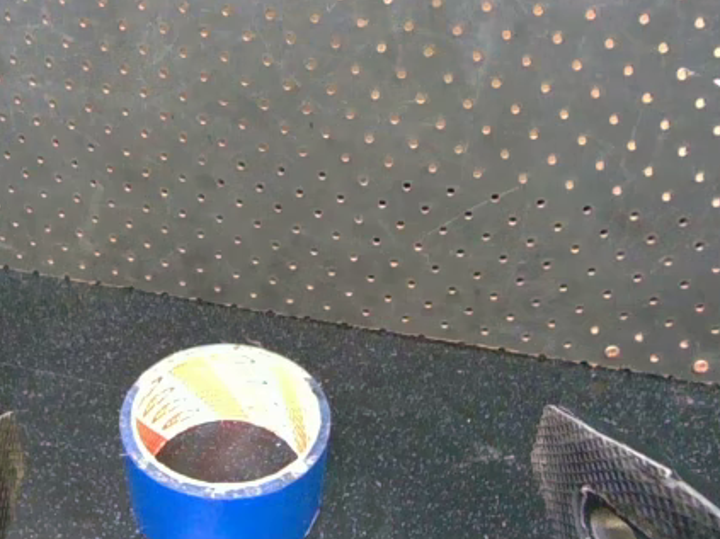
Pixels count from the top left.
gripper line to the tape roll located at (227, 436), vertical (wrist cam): Down by 15 centimeters.
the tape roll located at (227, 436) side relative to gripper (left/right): Left.
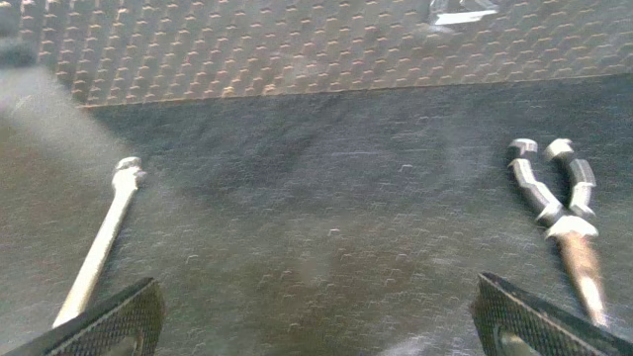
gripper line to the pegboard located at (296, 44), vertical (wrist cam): Up by 5 centimeters.
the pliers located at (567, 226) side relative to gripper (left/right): Right.
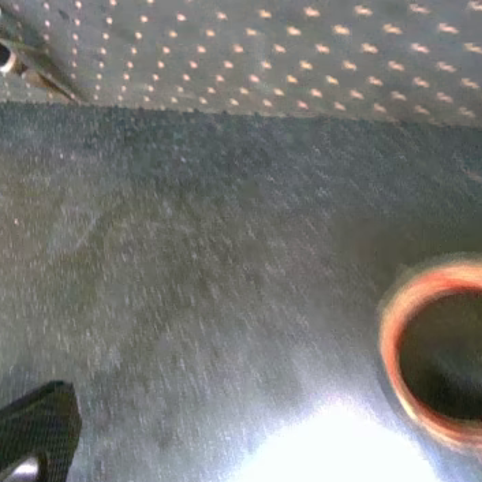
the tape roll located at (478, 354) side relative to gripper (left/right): Right.
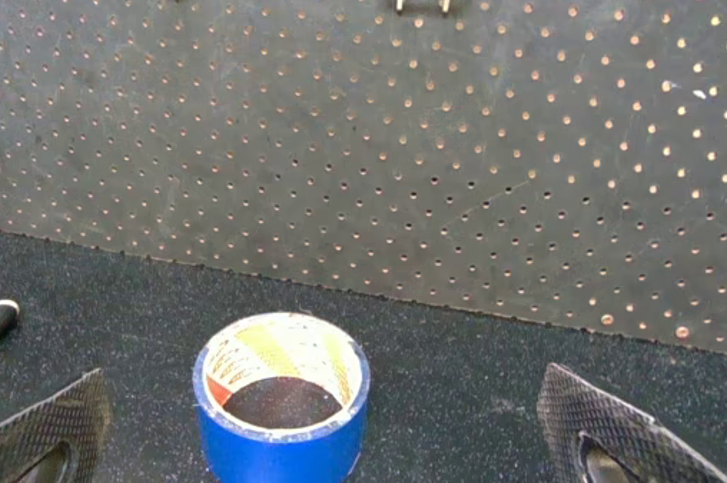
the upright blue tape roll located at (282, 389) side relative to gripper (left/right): Left.
